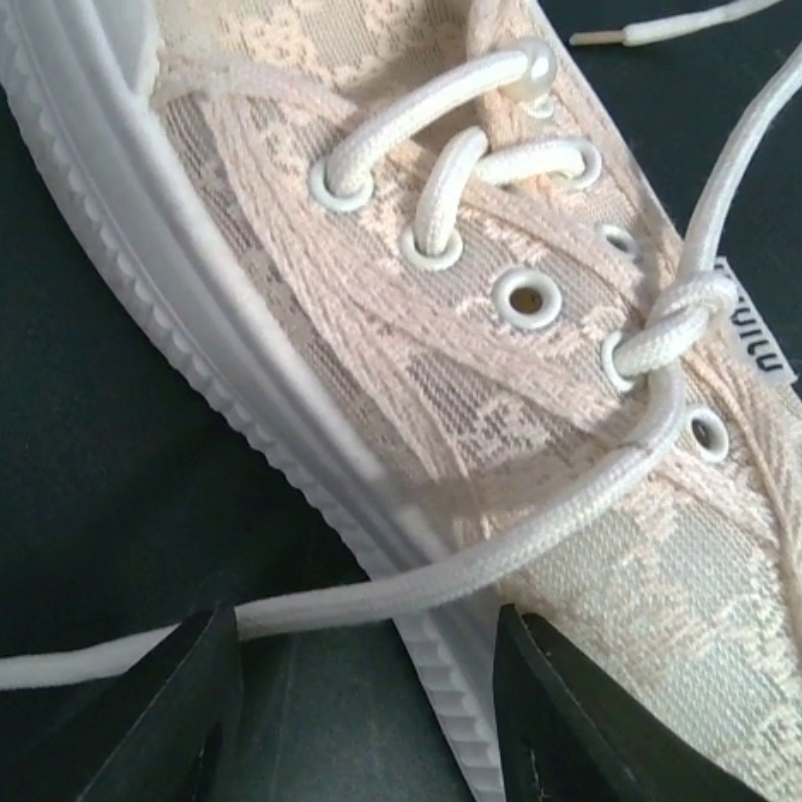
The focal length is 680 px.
**The ribbed pale sole is the target. How far do I shift sideways and vertically to align (centimetres)? A rough figure will do. Tell me briefly.**
That's 2 cm right and 2 cm down.

**As viewed from the wrist camera, by how much is the shoe at pixel (372, 215) above or below the gripper's line (centimetres)? A rough figure will do. Tell me briefly.**
Shift 6 cm up to line up.

**From the camera, how far is the shoe at pixel (372, 215) (centimetres)? A rough figure will do. Tell me briefly.**
Close to 9 cm.

